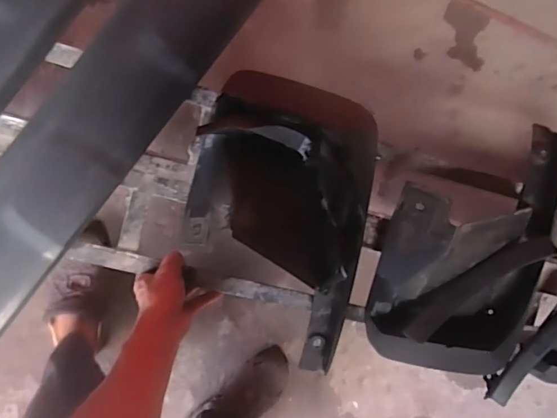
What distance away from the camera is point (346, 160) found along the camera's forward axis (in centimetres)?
58.2

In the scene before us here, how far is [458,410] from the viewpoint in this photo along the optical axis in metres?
1.020

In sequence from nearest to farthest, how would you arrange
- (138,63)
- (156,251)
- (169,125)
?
(138,63), (156,251), (169,125)

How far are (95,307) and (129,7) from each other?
56.2cm

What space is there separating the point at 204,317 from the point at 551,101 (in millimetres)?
914

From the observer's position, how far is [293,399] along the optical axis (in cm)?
98.8

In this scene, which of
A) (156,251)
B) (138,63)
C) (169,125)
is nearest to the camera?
(138,63)

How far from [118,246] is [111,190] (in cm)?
7.5

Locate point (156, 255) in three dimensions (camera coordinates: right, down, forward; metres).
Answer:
(-0.165, 0.064, 0.616)

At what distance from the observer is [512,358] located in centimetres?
64.9

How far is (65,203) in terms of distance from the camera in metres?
0.574

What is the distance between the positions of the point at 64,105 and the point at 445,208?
486 mm

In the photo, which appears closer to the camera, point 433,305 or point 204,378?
point 433,305

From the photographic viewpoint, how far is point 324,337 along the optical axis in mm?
642

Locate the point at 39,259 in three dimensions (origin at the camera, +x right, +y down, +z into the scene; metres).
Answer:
(-0.302, 0.064, 0.579)

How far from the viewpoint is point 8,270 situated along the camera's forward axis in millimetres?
571

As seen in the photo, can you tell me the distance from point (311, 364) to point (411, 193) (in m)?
0.285

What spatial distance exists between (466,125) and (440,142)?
83 mm

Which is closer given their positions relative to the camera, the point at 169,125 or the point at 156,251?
the point at 156,251

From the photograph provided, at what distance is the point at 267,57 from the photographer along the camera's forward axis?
93.9 centimetres

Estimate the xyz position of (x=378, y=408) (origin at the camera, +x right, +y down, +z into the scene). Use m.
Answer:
(0.228, 0.454, 1.012)

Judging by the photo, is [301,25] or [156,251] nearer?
[156,251]

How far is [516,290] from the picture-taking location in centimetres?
62.5
